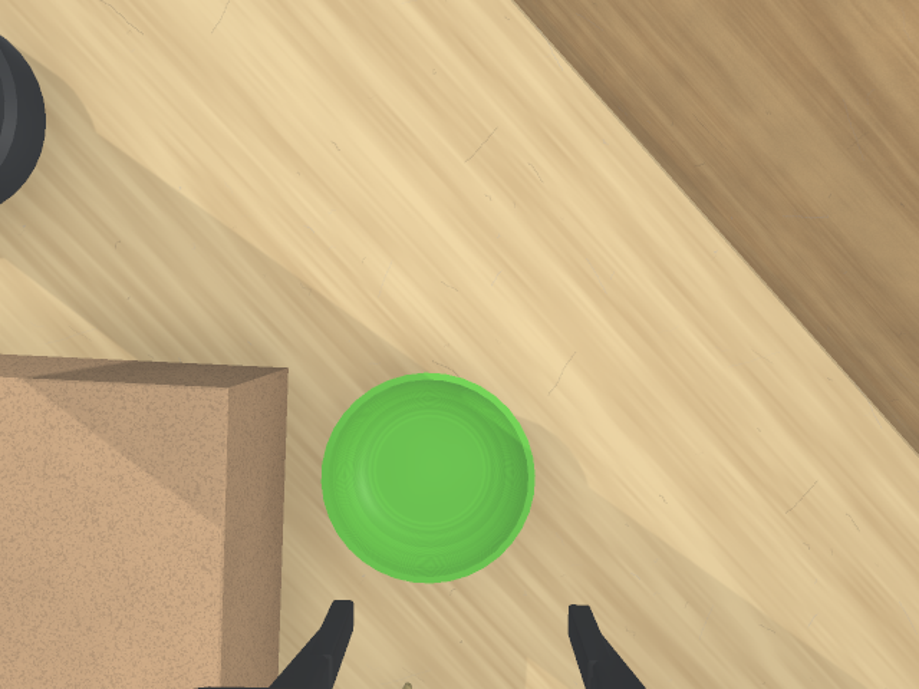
Question: How far does the TCP still need to travel forward to reach the level of the spot at (893,43), in centimeters?
Answer: roughly 6.7 centimeters

Question: How far does the TCP still need to travel forward to reach the level of the box at (140,523), in centimeters?
Answer: roughly 4.7 centimeters

Question: How far does the TCP still need to travel forward to reach the level of the bowl at (428,478), in centimeters?
Answer: roughly 11.8 centimeters

Question: How far does the TCP still need to travel forward to reach the level of the spot at (283,73), in centimeters?
Answer: roughly 12.0 centimeters

Question: How far does the TCP still need to travel forward to reach the level of the spot at (230,362), in centimeters?
Answer: roughly 12.0 centimeters

Question: From the wrist cam's point of view, where is the box at (140,523) relative to the gripper's aim, horizontally and vertically, in centimeters?
Answer: 11.0 centimeters to the left; 0.7 centimeters up

Question: How far left or right should I steer the arm to line up with the bowl at (428,478), in centimeters?
Answer: 1.6 centimeters to the left

